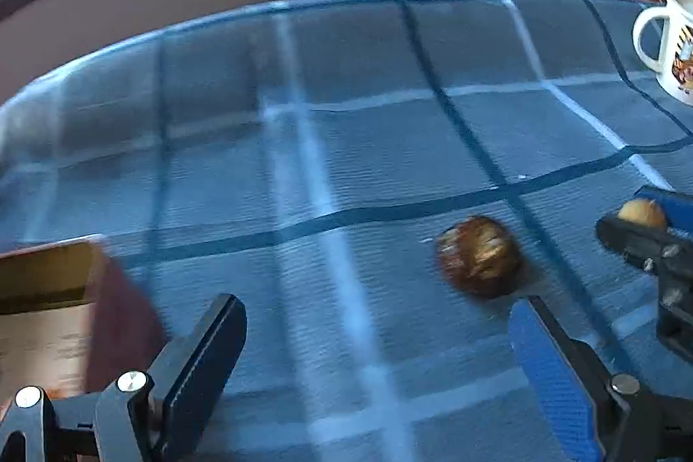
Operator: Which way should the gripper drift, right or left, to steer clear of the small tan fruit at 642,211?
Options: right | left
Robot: left
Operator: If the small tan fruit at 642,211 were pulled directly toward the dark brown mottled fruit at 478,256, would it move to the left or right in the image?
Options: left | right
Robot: left
